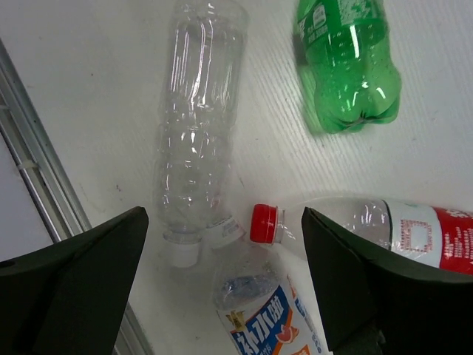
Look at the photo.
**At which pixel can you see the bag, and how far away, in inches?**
No bag in view.

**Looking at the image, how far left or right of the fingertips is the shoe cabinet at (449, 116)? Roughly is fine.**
Not visible.

